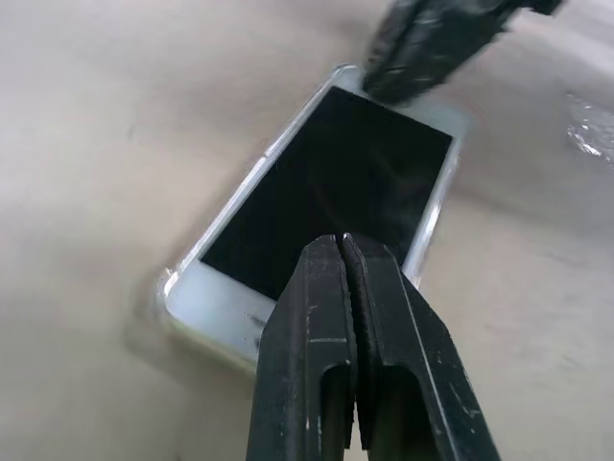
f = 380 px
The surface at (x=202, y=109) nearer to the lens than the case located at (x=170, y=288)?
No
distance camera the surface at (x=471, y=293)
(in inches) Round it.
Roughly 5 in
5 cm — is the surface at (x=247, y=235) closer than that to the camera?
No
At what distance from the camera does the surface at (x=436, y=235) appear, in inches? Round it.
Roughly 5 in
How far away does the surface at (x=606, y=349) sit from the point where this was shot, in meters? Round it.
Roughly 0.11 m
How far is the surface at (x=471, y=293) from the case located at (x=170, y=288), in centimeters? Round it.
Roughly 9 cm
